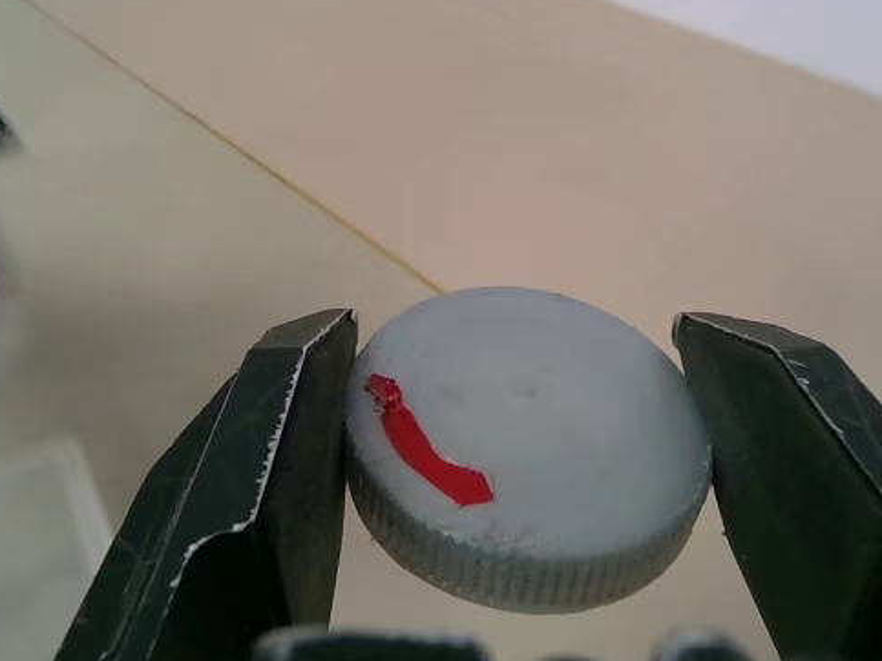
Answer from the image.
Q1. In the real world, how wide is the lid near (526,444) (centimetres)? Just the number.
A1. 4.4

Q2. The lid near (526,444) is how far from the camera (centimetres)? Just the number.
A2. 8.3

